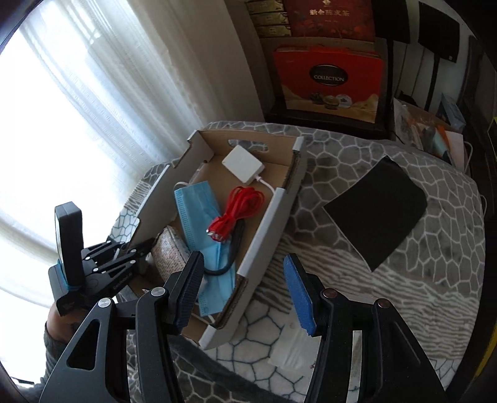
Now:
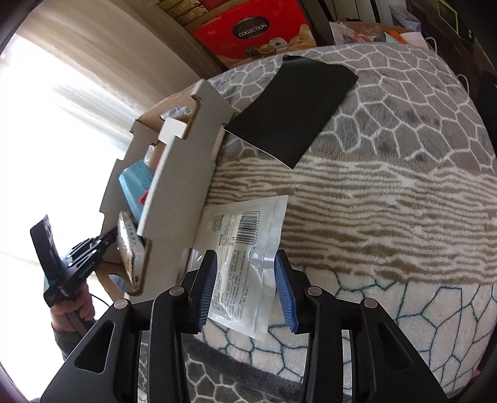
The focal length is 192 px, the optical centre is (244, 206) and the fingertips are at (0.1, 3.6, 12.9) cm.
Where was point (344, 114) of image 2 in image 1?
[414, 238]
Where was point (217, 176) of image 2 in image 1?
[311, 256]
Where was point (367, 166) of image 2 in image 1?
[415, 283]
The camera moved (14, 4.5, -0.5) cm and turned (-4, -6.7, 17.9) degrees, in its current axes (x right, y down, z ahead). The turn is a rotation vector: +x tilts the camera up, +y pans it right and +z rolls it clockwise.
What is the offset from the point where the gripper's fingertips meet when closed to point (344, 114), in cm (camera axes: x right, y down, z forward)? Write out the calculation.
In image 1: (414, 238)
Lens distortion: too large to triangulate
Depth ≈ 14.6 cm
Right of the camera ≈ 9.4 cm
Down from the camera ≈ -8.6 cm
From the fingertips = (right, down, depth) - fingertips = (9.4, -8.6, 14.6) - (0.1, 3.6, 12.9) = (9.3, -12.2, 1.7) cm
Would the fingertips close on that exact spot? no
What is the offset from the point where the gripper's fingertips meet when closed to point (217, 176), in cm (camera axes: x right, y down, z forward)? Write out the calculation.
In image 1: (311, 256)
Lens distortion: small
Corrected for the turn = (311, 256) rotated by (4, 6.7, -17.9) degrees = (347, 217)
Disparity in x = 347 - 217 = 130 px
Pixels from centre = 347 - 244 = 103 px
Depth = (focal length · move right - pixels from centre · move ahead) / disparity = (192 · 14 - 103 · (-0.5)) / 130 = (2688 - (-51.5)) / 130 = 2739.5 / 130 = 21.1 cm
Right of the camera = (x - centre x) · depth / focal length = (217 - 244) · 21.1 / 192 = -3.0 cm
Down from the camera = (y - centre y) · depth / focal length = (176 - 206) · 21.1 / 192 = -3.3 cm
From the fingertips = (right, down, depth) - fingertips = (-3.0, -3.3, 21.1) - (0.1, 3.6, 12.9) = (-3.1, -6.9, 8.2) cm
Would the fingertips close on that exact spot? no
